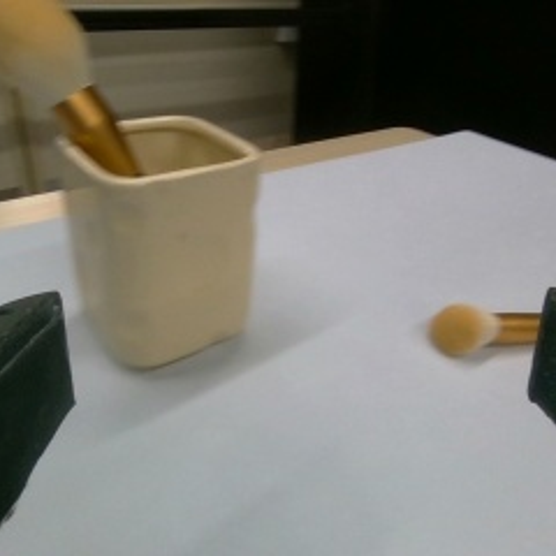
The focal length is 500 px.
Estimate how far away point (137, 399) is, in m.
0.25
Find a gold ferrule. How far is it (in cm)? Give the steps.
Location: (89, 121)
Endpoints: (79, 147), (117, 129)
Span in pixels = √((117 - 79)² + (147 - 129)²) = 42 px
Real span ≈ 2.0 cm
Depth = focal length · real span / span in pixels = 500 · 2.0 / 42 = 23.8 cm
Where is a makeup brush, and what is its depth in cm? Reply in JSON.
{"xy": [31, 33], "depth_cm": 20.5}
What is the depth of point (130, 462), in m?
0.22
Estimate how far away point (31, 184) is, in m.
1.46
